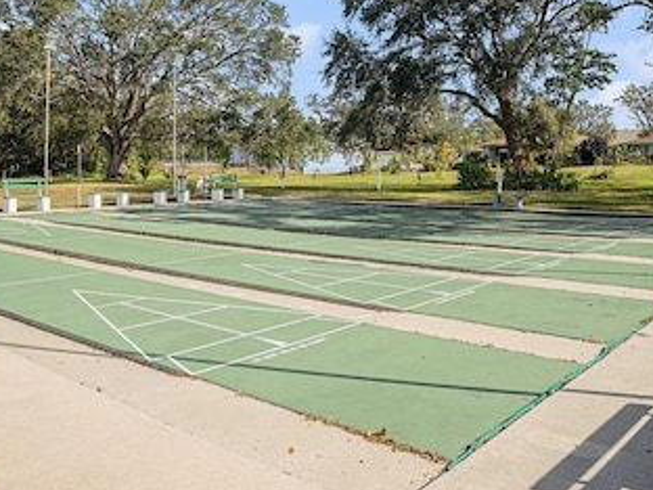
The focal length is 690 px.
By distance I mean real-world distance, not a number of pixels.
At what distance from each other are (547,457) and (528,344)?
2898mm

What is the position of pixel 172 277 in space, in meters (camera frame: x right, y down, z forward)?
(-2.57, 0.51, 11.76)

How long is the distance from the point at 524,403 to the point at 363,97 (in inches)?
1320

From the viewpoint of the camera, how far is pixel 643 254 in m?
13.6

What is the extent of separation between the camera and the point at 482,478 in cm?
424

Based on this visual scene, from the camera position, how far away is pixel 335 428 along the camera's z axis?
5159 mm

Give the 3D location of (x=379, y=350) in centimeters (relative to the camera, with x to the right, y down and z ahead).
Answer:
(55, 105, 720)

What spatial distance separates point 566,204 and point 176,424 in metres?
23.9

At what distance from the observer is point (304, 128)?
4874 centimetres

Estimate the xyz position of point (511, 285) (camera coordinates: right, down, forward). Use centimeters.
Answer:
(279, 59, 1047)

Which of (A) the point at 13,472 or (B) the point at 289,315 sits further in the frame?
(B) the point at 289,315

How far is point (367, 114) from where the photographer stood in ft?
123

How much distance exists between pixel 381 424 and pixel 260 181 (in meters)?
47.0

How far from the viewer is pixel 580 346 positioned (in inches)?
282

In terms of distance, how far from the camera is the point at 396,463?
4549 millimetres

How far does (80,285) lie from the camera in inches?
436

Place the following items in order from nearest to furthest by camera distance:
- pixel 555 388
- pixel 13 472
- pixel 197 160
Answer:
pixel 13 472 → pixel 555 388 → pixel 197 160

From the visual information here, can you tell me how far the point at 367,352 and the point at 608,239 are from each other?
35.3ft

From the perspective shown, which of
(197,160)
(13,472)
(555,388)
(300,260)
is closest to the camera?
(13,472)

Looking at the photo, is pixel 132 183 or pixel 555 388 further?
pixel 132 183

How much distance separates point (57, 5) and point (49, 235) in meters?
31.3

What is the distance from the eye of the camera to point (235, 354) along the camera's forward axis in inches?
280

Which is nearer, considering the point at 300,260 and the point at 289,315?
the point at 289,315
